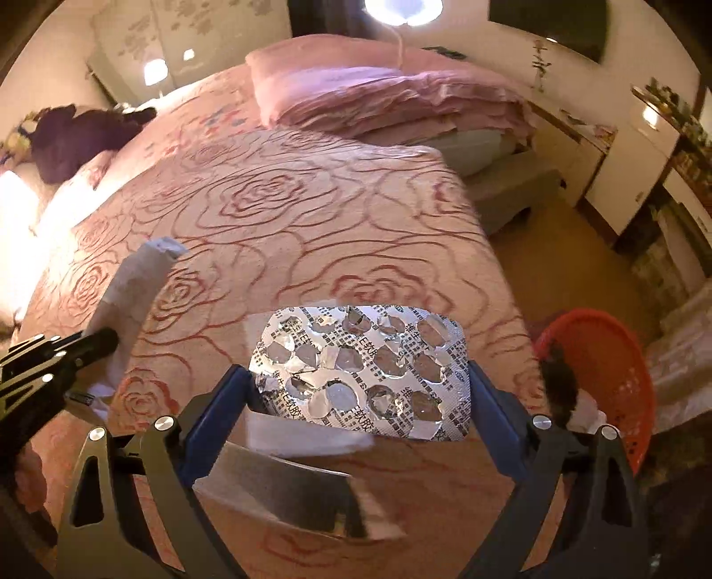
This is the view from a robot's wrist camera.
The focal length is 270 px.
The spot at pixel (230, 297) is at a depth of 17.9 cm.
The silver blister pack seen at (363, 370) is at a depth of 10.0 cm.
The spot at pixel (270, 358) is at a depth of 11.1 cm.
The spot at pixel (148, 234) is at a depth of 22.0 cm.
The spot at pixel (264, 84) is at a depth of 58.4 cm.
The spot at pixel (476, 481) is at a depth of 11.3 cm.
